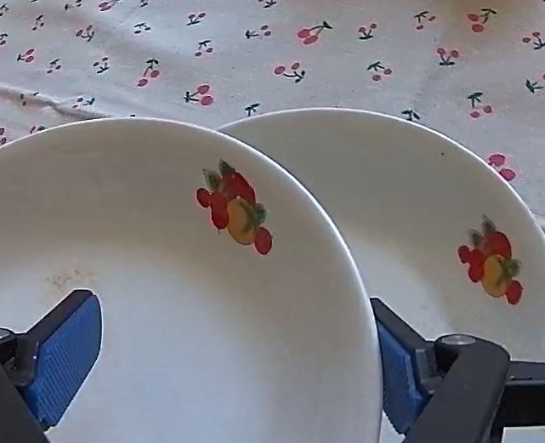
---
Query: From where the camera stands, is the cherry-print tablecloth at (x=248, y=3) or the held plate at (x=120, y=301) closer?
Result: the held plate
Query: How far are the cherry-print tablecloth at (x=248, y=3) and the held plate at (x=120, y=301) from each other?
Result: about 8.9 inches
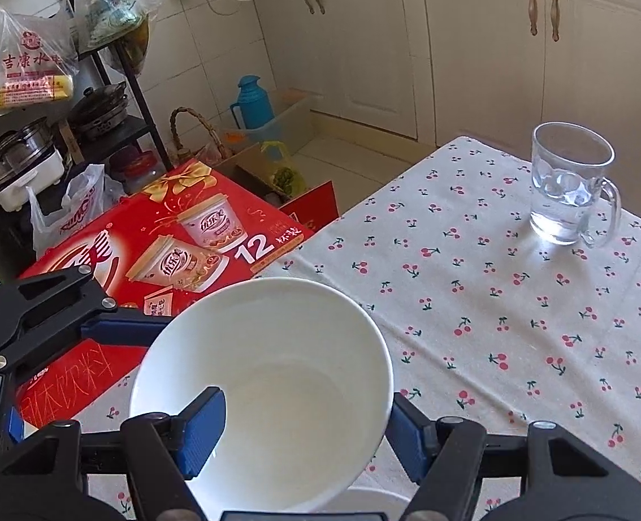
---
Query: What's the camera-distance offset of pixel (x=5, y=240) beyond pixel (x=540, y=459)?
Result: about 39.1 inches
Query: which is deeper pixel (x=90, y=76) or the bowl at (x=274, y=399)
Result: pixel (x=90, y=76)
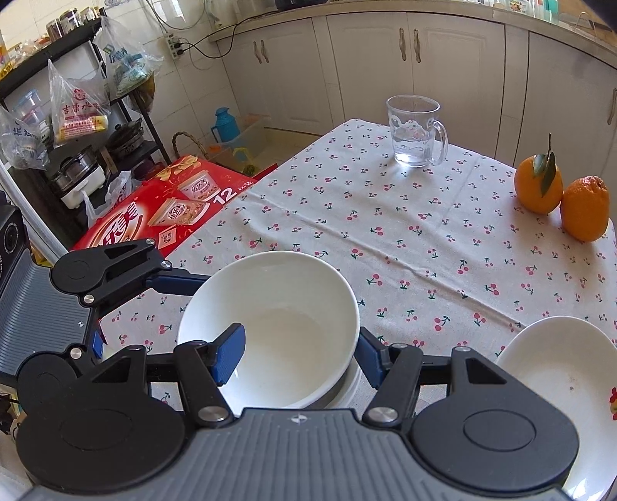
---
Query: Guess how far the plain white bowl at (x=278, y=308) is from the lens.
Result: about 7.3 inches
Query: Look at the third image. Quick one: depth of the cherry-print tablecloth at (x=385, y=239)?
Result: about 12.7 inches
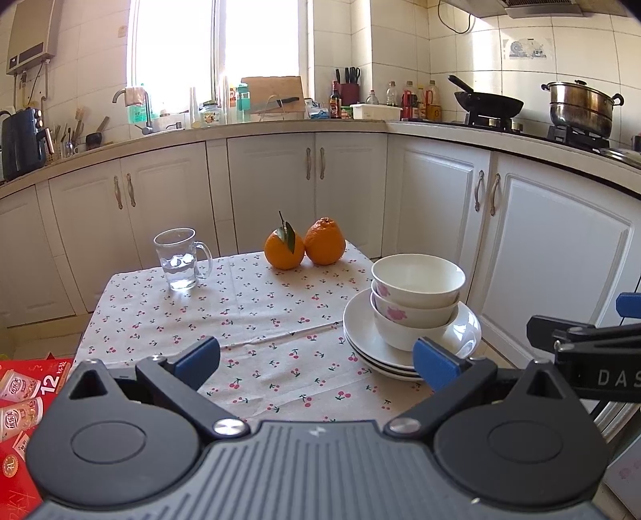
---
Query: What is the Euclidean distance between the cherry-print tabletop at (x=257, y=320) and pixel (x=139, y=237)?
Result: about 38.6 inches
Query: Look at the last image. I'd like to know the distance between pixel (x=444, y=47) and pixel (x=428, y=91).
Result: about 13.2 inches
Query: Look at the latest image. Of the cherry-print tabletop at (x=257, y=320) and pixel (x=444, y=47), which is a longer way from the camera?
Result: pixel (x=444, y=47)
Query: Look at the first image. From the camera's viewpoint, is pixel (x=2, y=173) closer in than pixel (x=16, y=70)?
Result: yes
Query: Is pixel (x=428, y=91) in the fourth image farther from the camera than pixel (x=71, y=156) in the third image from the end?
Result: yes
